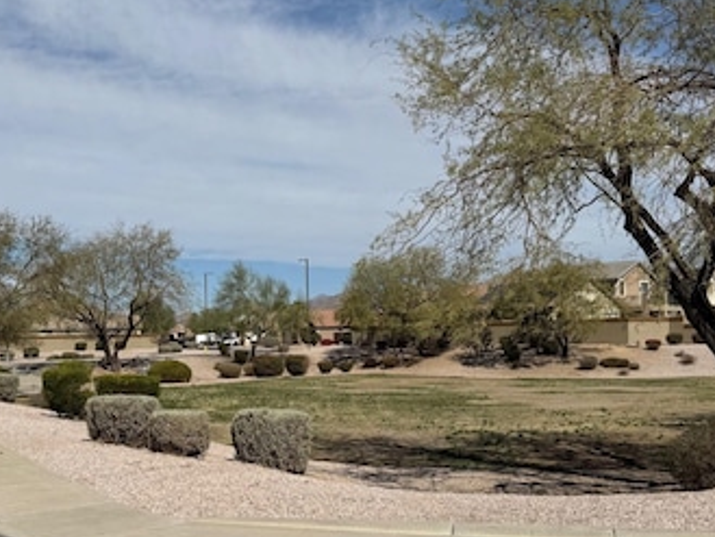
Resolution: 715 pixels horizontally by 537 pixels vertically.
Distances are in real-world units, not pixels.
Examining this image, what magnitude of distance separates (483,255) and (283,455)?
4.20 metres

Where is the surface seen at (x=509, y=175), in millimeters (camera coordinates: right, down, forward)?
(2029, -1240, 14698)

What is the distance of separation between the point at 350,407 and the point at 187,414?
891 inches

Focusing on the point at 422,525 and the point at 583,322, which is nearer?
the point at 422,525

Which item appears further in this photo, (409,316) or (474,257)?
(409,316)

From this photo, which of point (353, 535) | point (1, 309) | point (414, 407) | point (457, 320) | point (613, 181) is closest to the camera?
point (353, 535)

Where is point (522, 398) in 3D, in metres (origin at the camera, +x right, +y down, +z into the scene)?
(6.76, 5.41, 44.03)

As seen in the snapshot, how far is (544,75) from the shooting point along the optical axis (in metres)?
14.6

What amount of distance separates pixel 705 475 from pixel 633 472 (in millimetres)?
5225

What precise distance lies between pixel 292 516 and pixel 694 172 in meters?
6.89

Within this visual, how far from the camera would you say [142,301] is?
60937mm

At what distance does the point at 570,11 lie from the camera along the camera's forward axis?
15.0m

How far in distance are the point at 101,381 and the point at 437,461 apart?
10785mm

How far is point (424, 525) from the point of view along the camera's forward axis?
377 inches

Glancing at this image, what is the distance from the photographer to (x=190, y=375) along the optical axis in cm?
5696

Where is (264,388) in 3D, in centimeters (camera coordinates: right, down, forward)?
(-477, 610, 5328)

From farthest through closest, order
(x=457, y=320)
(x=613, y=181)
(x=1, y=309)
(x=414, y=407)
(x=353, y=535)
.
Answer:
(x=457, y=320) > (x=1, y=309) > (x=414, y=407) > (x=613, y=181) > (x=353, y=535)

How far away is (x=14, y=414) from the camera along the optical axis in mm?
25755

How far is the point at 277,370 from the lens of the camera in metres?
68.2

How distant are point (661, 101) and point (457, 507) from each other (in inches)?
247

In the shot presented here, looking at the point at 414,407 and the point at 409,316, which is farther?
the point at 409,316

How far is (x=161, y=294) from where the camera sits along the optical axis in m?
61.2

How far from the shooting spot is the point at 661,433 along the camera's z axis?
26.1 metres
